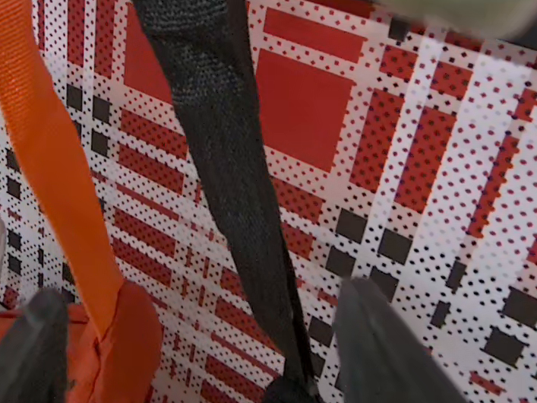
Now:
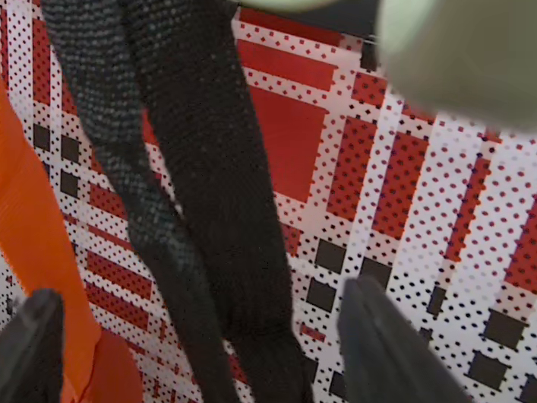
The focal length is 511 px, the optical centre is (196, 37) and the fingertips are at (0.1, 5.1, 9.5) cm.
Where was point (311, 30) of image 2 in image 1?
[342, 1]
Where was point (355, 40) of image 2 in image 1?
[385, 12]
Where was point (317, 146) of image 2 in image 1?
[342, 117]
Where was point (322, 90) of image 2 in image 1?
[350, 61]
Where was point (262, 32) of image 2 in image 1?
[292, 1]
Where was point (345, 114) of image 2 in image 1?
[373, 86]
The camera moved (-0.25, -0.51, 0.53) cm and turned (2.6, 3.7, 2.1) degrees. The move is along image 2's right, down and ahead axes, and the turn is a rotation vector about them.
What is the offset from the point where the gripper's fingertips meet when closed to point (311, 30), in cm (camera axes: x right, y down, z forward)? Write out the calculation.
Same point in image 1: (342, 1)
Lens distortion: small, but non-square pixels can throw off triangulation
Estimated depth ≈ 32.4 cm
Right of the camera = (x - centre x) * depth / focal length = (311 - 196) * 32.4 / 511 = 7.3 cm
Down from the camera = (y - centre y) * depth / focal length = (30 - 37) * 32.4 / 511 = -0.4 cm
From the fingertips = (right, down, depth) - fingertips = (7.3, -0.4, 32.4) - (0.1, 5.1, 9.5) = (7.2, -5.5, 22.9) cm
Between the fingers? no
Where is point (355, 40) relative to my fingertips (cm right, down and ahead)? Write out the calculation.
Same point in image 1: (385, 12)
Lens distortion: small, but non-square pixels can throw off triangulation
Estimated depth ≈ 31.3 cm
Right of the camera = (x - centre x) * depth / focal length = (355 - 196) * 31.3 / 511 = 9.7 cm
Down from the camera = (y - centre y) * depth / focal length = (40 - 37) * 31.3 / 511 = 0.2 cm
From the fingertips = (right, down, depth) - fingertips = (9.7, 0.2, 31.3) - (0.1, 5.1, 9.5) = (9.6, -4.9, 21.8) cm
Between the fingers? no
